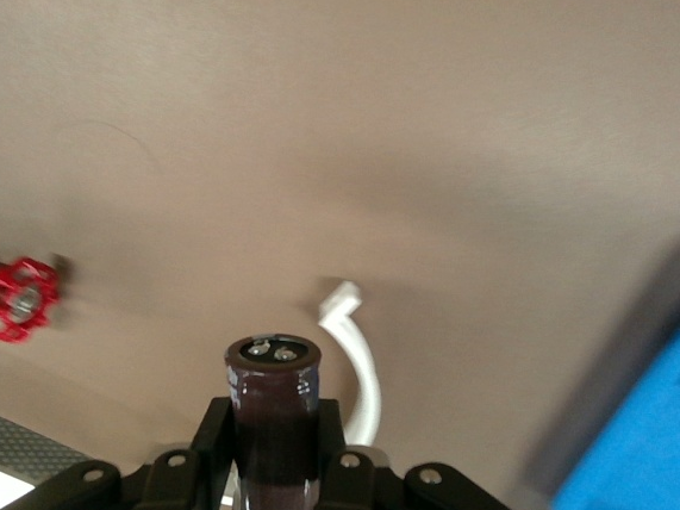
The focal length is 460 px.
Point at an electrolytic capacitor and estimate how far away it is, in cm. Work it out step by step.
Position in the image: (273, 425)
Opposite edges: (236, 440), (317, 440)
Size in pixels = 317 - 236 = 81 px
Physical size: about 2.4 cm
Depth = focal length * physical size / size in pixels = 460 * 2.4 / 81 = 13.6 cm
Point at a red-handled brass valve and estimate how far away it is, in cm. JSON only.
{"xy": [4, 297], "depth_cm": 25.1}
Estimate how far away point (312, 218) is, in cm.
27.8
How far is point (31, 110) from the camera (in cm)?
25.9
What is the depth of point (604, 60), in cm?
24.9
